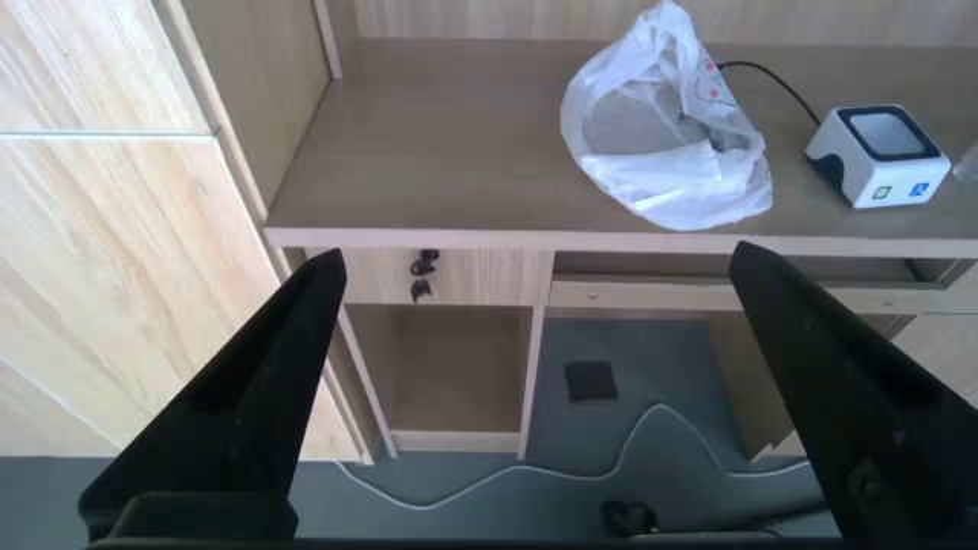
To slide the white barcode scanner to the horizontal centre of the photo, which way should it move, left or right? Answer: Left
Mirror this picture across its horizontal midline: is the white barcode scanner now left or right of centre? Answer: Right
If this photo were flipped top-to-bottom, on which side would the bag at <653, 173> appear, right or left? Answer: Right
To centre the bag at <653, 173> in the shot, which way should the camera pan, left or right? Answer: Right
